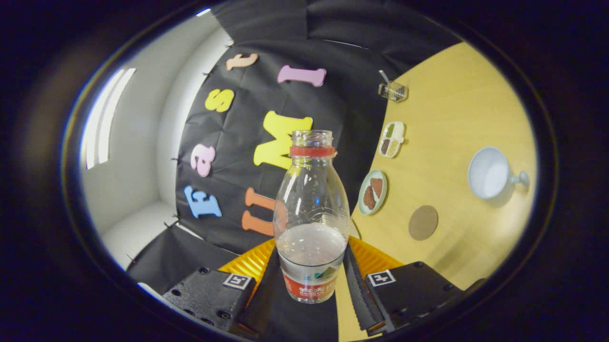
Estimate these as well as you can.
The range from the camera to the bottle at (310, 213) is 0.10 m.
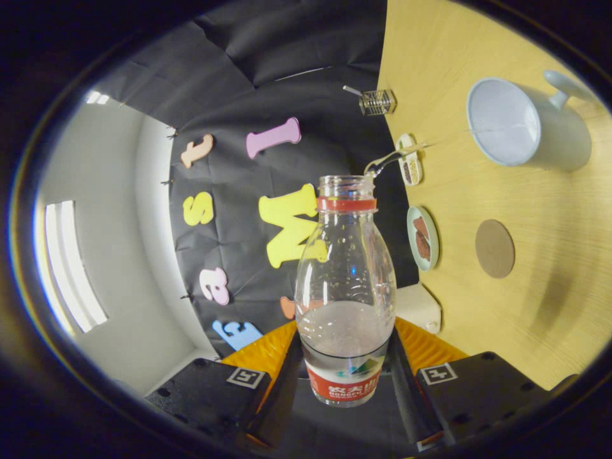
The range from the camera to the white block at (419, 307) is 0.46 m.
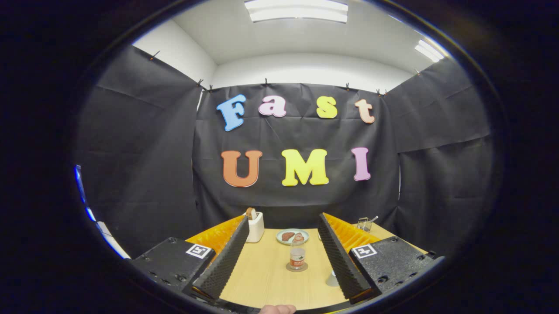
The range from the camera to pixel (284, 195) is 1.01 m.
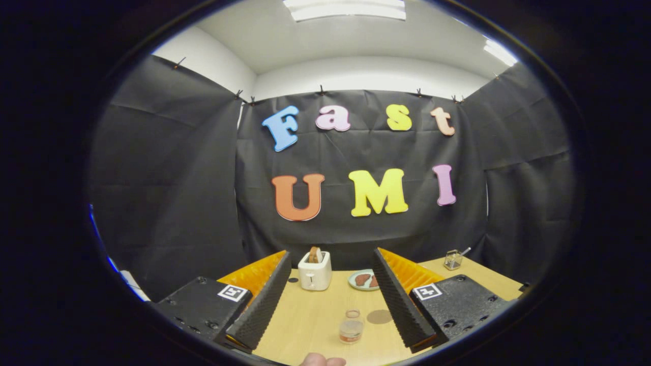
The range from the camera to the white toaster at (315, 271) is 0.61 m.
